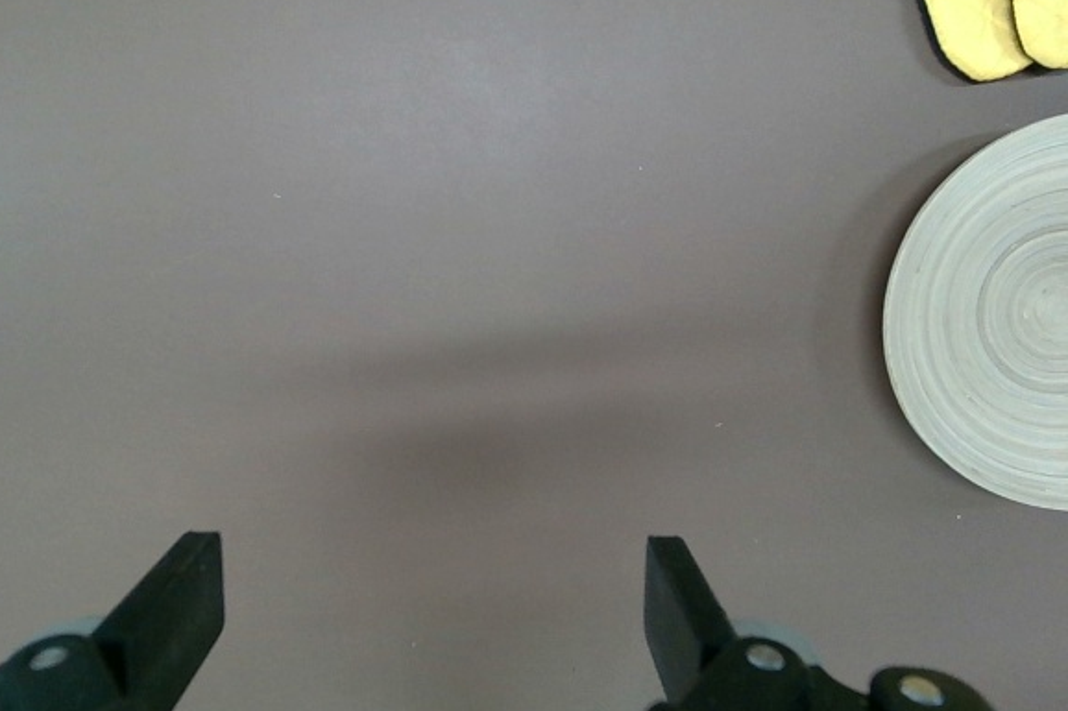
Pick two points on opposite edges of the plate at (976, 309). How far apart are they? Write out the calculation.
Physical size ≈ 25.2 cm
Edge pixels: (975, 154), (975, 482)
Size in the image = 482 − 154 = 328 px
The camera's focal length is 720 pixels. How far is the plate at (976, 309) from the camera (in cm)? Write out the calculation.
Depth = focal length × physical size ÷ size in the image = 720 × 25.2 ÷ 328 = 55.3 cm
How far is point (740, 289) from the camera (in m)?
0.553
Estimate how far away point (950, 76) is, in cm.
53.2
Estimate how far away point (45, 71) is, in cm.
54.4
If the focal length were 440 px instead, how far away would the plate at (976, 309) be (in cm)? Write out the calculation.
Depth = focal length × physical size ÷ size in the image = 440 × 25.2 ÷ 328 = 33.8 cm
